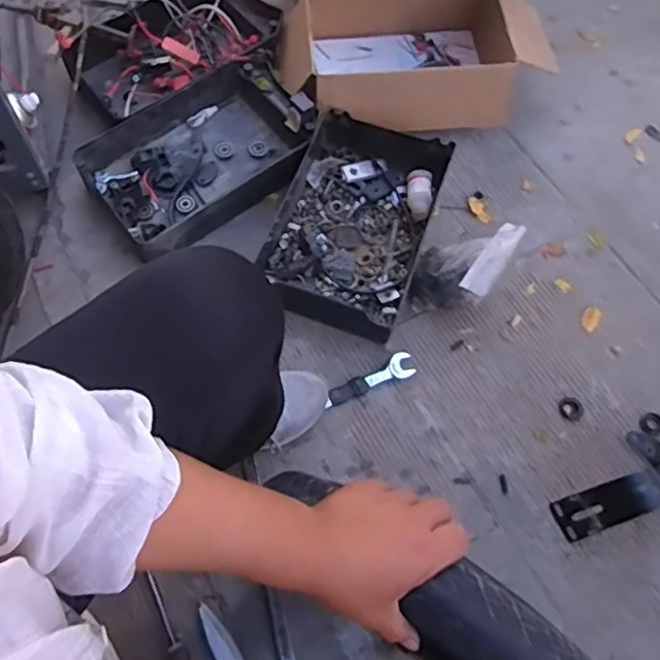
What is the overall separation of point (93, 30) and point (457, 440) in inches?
35.34

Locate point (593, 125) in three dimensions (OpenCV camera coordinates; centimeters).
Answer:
(44.7, -35.5, 111.5)

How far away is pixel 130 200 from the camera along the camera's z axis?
0.934 meters

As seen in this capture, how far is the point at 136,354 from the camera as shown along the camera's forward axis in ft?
1.344

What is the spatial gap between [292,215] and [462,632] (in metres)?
0.666

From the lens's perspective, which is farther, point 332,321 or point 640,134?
point 640,134

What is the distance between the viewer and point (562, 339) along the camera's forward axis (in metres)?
0.942

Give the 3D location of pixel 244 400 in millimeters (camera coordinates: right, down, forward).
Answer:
(-63, 50, 453)

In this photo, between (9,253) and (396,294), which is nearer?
(9,253)

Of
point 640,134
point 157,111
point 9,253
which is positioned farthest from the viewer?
point 640,134

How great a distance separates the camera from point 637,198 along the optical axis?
1056 millimetres

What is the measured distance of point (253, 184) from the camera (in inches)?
36.91

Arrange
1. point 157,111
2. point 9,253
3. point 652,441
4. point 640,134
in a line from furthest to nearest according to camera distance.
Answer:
point 640,134, point 157,111, point 652,441, point 9,253

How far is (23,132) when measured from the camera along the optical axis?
821 mm

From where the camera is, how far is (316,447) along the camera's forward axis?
2.812ft

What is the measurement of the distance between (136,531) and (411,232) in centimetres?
72.0

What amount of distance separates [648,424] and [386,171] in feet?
1.695

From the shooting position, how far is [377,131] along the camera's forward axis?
0.997m

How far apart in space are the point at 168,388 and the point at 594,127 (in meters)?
0.978

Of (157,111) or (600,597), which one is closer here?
(600,597)

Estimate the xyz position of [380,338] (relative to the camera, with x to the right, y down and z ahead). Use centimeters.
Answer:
(6.9, 1.0, 91.9)

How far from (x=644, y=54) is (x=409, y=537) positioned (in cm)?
110.6

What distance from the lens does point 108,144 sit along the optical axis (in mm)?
959
